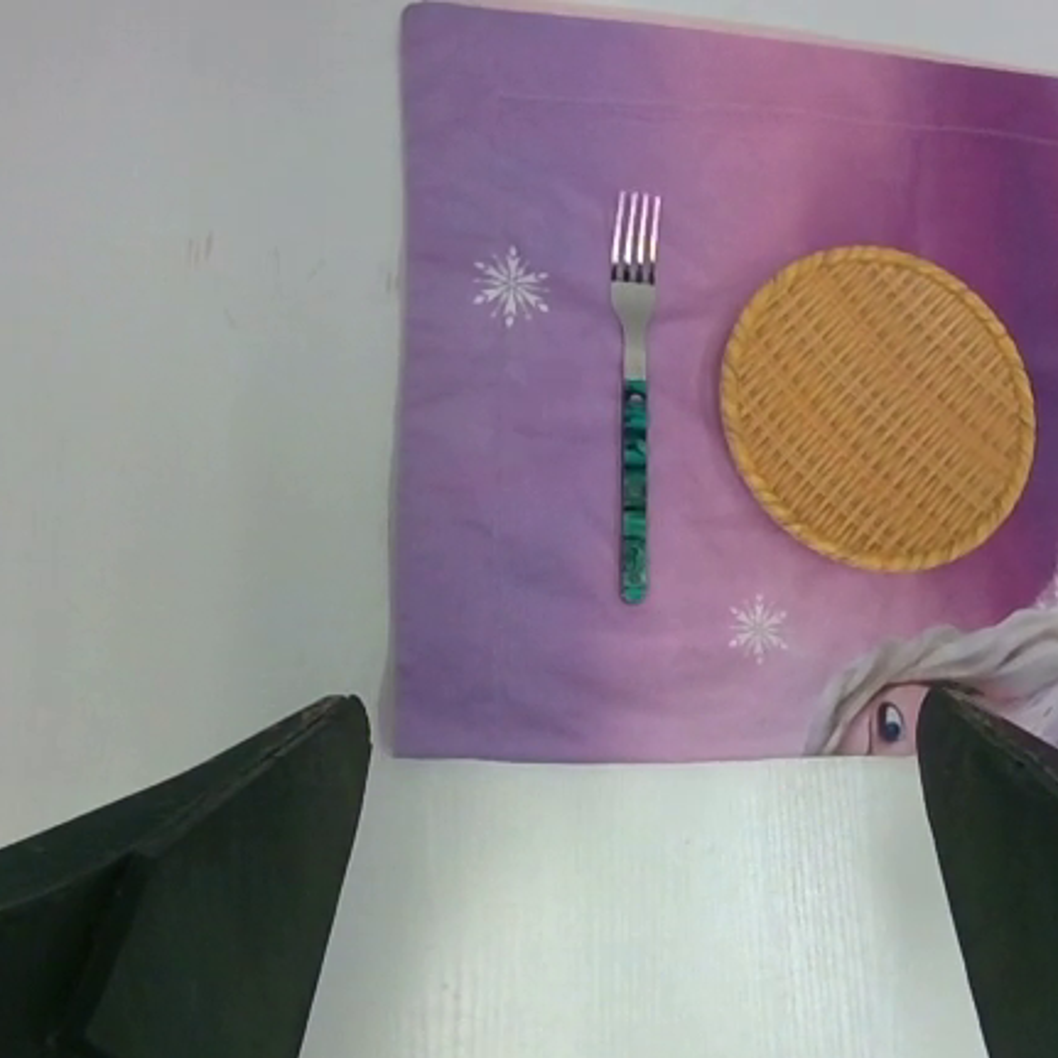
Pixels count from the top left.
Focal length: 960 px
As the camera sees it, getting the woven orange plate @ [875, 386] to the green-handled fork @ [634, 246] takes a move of 0.13 metres to the left, 0.07 metres up and 0.01 metres back.
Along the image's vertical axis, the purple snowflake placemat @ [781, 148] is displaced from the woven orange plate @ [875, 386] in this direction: up.
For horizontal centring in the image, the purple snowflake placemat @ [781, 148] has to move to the left.
